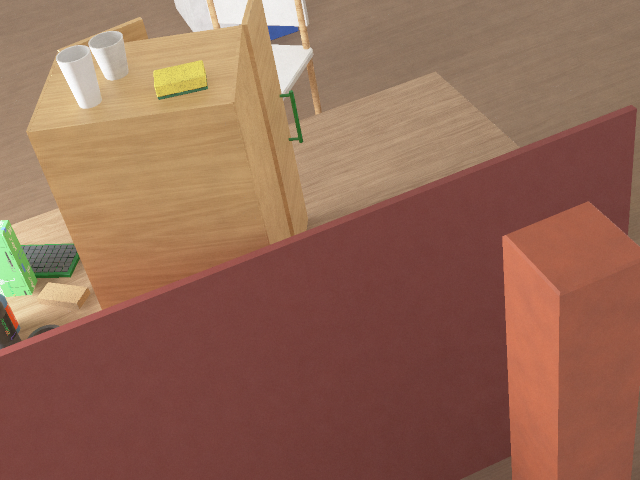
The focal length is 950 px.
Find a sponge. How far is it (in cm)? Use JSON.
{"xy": [180, 80], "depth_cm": 181.9}
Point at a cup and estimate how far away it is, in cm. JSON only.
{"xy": [110, 54], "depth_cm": 188.0}
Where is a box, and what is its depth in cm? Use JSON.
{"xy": [63, 295], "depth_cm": 250.3}
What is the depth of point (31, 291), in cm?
255.9
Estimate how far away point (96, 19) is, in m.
5.324
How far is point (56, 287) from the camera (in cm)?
253.2
